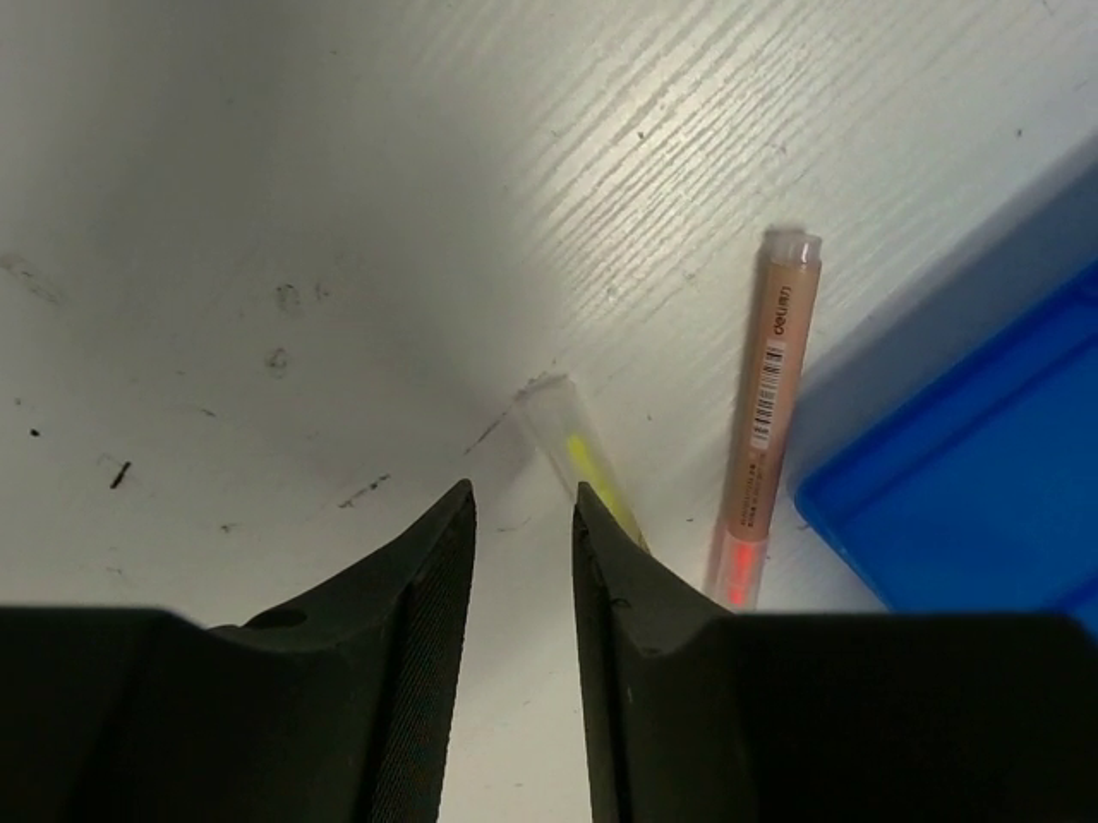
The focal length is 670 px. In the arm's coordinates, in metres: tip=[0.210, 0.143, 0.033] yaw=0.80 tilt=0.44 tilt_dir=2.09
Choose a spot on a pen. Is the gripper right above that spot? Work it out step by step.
Pen: at (779, 338)
Where the gripper would land: (512, 441)
Error right in the image ≈ 0.063 m
Error up in the image ≈ 0.030 m
Image right, in the arm's axes = (cos(yaw), sin(yaw)) = (cos(0.80), sin(0.80)) = (0.697, 0.717)
Image up, in the arm's axes = (-sin(yaw), cos(yaw)) = (-0.717, 0.697)
Move = error right × image right + error up × image up = 0.063 × (0.697, 0.717) + 0.030 × (-0.717, 0.697) = (0.022, 0.066) m
Target = tip + move = (0.210, 0.143) + (0.022, 0.066) = (0.232, 0.209) m
Length of the move = √(0.022² + 0.066²) = 0.070 m
Lined up (within 0.02 m)? 0.070 ≥ 0.02, so no
